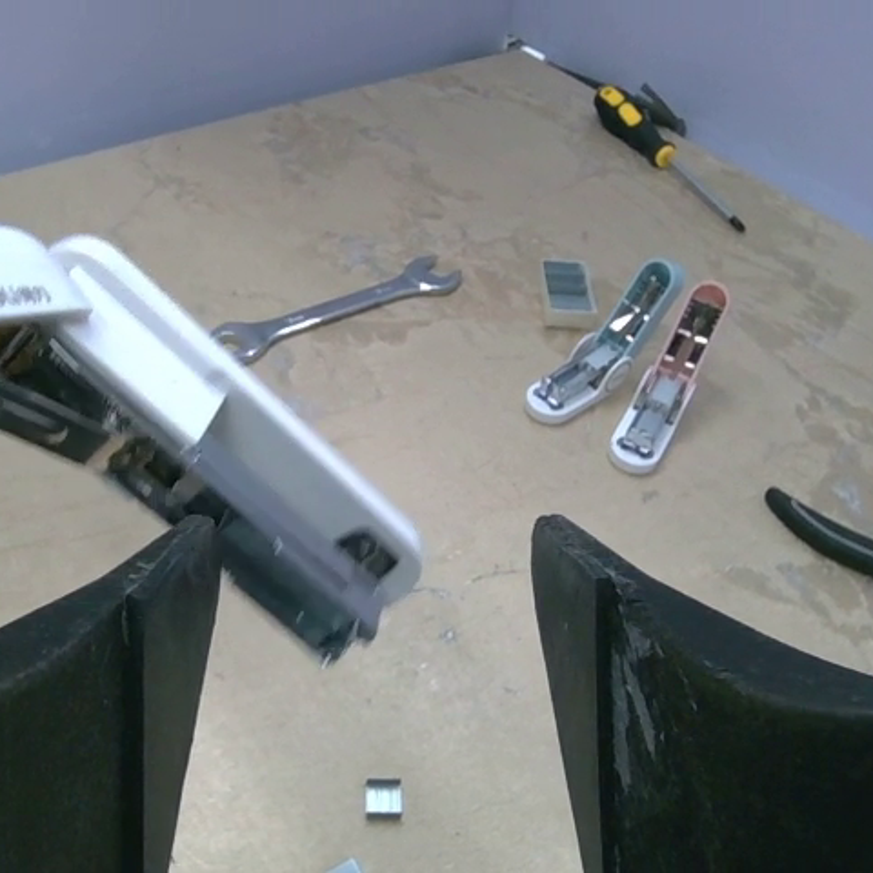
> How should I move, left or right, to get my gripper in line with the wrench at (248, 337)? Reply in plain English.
Compared with the jaws, the wrench at (248, 337) is off to the left.
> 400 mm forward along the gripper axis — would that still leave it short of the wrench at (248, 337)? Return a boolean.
false
